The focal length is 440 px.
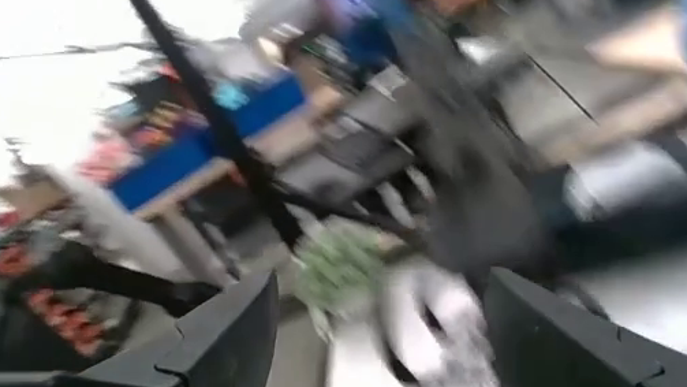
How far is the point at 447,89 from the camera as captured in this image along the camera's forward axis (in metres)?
0.402

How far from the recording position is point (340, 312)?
704 mm

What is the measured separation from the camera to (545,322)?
7.8 centimetres

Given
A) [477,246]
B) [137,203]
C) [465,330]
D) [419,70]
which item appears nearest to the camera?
[477,246]

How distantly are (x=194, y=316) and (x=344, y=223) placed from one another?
669 millimetres

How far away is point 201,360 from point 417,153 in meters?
1.043

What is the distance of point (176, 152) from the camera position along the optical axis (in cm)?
201.5

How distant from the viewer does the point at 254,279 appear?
0.094 m

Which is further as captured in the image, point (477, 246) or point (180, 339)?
point (477, 246)

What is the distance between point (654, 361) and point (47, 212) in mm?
3674

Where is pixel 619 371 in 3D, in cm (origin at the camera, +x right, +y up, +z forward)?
(3.9, -2.5, 6.1)

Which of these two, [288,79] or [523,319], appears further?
[288,79]

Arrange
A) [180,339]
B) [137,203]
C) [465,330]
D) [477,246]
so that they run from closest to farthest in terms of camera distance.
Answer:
[180,339], [477,246], [465,330], [137,203]

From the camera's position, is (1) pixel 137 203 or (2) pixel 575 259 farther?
(1) pixel 137 203

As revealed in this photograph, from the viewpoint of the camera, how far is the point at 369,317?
736 mm

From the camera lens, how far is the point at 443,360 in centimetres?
56.5

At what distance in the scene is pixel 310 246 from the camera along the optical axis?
70.9 centimetres

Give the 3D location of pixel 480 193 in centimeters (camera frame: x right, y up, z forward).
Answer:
(8.0, 0.0, 26.0)

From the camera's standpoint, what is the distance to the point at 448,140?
14.47 inches

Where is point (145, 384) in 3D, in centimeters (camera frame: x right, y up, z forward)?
(-2.4, -2.3, 5.2)

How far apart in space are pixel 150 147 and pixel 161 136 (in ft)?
0.233

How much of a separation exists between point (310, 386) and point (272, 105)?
158.8 cm

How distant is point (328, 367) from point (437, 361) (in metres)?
0.186
